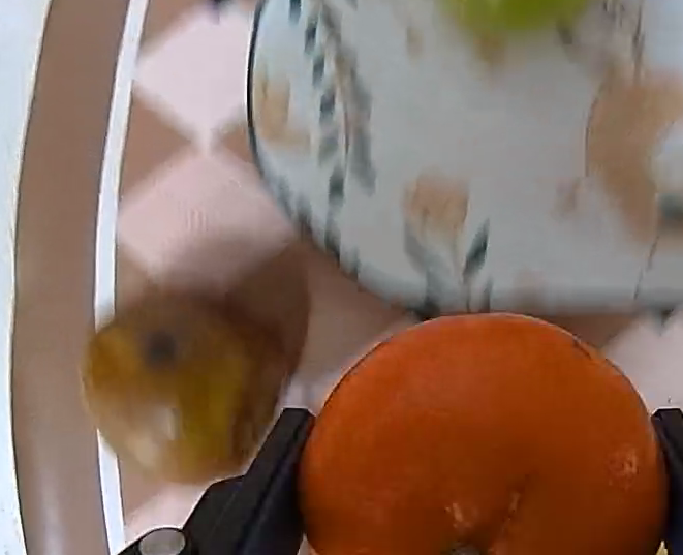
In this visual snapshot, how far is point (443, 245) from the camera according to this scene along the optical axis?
197mm

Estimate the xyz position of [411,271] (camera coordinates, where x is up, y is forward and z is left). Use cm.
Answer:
(0.2, 18.8, -2.1)

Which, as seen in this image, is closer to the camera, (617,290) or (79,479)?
(617,290)

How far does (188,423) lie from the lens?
16.2 centimetres

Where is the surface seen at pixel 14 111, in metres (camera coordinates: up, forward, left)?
(0.068, 0.242, 0.145)

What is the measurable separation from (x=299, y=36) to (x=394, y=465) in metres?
0.161

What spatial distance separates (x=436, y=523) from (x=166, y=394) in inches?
3.88

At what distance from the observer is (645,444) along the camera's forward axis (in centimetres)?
8.7

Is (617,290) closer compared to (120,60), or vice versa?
(617,290)

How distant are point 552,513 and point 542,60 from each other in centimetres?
16.9

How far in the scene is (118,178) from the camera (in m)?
0.231

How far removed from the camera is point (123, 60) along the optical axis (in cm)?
23.5

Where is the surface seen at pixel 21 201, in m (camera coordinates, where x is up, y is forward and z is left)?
(0.029, 0.238, 0.135)

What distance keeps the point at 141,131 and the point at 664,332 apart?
0.206 meters

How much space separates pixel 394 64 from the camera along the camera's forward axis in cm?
20.9

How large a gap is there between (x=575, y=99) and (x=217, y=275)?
5.47 inches

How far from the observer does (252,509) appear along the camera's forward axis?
0.289ft

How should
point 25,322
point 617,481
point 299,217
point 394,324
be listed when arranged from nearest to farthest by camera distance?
point 617,481 < point 299,217 < point 394,324 < point 25,322

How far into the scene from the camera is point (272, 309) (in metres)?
0.218

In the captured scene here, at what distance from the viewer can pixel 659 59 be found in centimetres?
19.6

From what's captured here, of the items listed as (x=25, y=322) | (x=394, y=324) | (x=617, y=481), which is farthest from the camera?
(x=25, y=322)

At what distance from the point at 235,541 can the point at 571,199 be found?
16.0 centimetres

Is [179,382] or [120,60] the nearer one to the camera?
[179,382]
